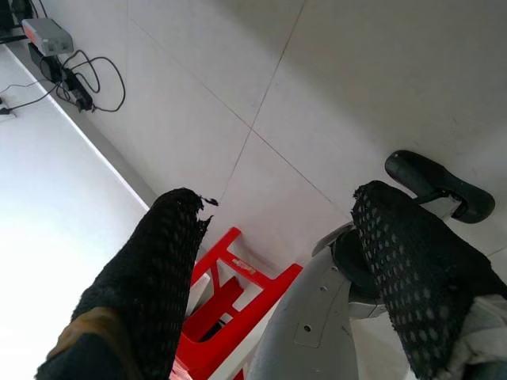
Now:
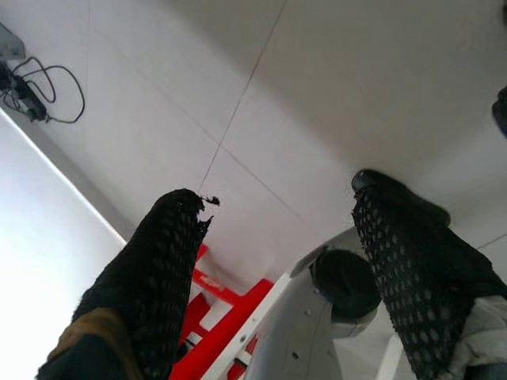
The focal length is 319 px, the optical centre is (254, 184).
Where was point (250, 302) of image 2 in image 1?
[280, 285]
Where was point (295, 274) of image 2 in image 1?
[316, 252]
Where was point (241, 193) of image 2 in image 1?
[272, 177]
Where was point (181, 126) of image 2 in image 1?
[214, 111]
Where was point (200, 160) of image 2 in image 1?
[231, 144]
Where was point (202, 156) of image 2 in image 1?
[234, 140]
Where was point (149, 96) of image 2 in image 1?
[183, 82]
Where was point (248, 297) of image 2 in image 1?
[278, 280]
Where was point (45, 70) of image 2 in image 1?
[90, 61]
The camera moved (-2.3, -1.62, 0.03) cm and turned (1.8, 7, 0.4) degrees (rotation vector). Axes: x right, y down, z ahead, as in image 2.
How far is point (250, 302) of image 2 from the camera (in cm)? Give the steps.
In image 1: (280, 285)
Lens distortion: small
Corrected for the turn = (280, 285) rotated by (-1.8, -7, -0.4) degrees = (242, 296)
Parallax in x = 242 - 250 = -8 px, too small to triangulate
Depth by eye ≈ 93.6 cm
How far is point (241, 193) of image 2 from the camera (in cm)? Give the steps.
In image 1: (272, 177)
Lens distortion: small
Corrected for the turn = (272, 177) rotated by (-1.8, -7, -0.4) degrees = (233, 187)
Parallax in x = 233 - 241 = -8 px, too small to triangulate
Depth by eye ≈ 91.4 cm
